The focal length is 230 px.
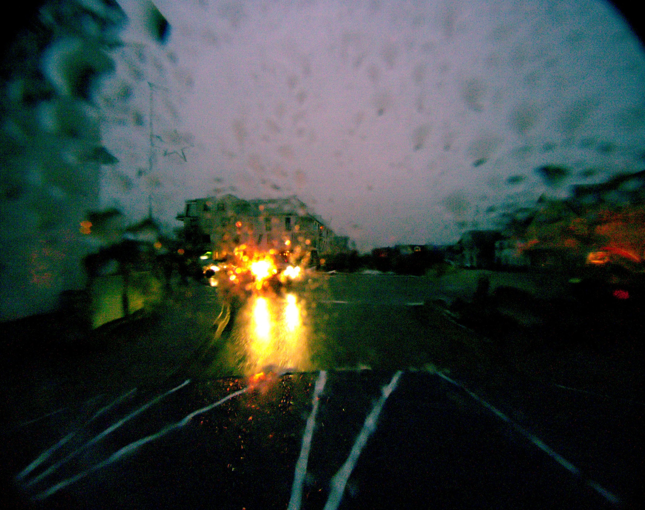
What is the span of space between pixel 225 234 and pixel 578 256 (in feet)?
177

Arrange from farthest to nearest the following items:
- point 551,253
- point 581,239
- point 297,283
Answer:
point 551,253 → point 581,239 → point 297,283

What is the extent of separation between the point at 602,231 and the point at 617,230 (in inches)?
71.8

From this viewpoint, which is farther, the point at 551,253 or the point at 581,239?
the point at 551,253

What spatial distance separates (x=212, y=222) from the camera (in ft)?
145

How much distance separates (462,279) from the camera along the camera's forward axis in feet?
45.2

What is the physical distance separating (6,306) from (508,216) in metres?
61.2

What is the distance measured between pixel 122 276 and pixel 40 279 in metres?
1.30

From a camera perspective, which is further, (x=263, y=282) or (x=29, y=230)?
(x=263, y=282)

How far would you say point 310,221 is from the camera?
151 ft

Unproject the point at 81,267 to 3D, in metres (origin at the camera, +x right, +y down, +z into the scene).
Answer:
(-5.83, 0.24, 5.45)

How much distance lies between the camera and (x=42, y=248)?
185 inches

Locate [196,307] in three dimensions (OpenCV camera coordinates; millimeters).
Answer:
(-3794, 1494, 6752)

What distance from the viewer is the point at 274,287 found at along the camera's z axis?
1123 centimetres

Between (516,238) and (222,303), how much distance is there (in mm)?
55019

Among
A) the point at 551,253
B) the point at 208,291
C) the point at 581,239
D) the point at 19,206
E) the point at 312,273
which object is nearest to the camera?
the point at 19,206

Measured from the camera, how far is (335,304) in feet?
24.8

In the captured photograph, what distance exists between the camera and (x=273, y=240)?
140 ft

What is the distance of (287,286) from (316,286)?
1605 millimetres

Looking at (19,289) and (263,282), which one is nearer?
(19,289)

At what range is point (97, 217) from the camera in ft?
18.4

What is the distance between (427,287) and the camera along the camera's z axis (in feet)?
36.9

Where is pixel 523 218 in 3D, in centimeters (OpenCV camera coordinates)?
(3869, -762, 4386)
